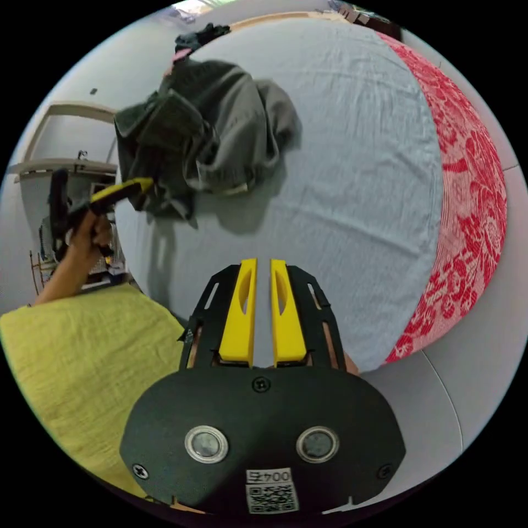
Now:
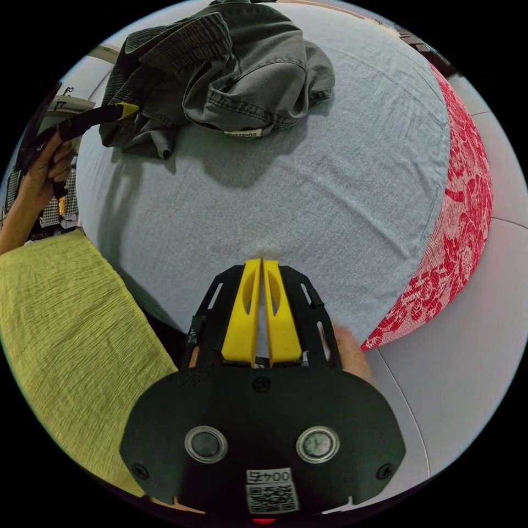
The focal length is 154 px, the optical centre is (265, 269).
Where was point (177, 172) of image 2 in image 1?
[199, 228]
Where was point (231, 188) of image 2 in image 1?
[241, 235]
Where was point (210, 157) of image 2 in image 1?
[220, 212]
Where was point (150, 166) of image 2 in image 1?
[178, 226]
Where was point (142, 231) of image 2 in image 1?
[182, 276]
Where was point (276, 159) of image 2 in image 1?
[268, 203]
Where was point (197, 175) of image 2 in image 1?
[214, 229]
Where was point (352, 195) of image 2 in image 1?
[341, 213]
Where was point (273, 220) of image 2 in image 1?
[277, 253]
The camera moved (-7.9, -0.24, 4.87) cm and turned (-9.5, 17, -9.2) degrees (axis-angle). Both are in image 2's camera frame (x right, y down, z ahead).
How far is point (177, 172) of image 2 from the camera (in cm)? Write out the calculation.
Match in image 1: (199, 228)
Lens distortion: too large to triangulate
Depth by eye ≈ 27.0 cm
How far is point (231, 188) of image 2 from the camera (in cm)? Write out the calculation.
Match in image 1: (241, 235)
Lens distortion: too large to triangulate
Depth by eye ≈ 27.3 cm
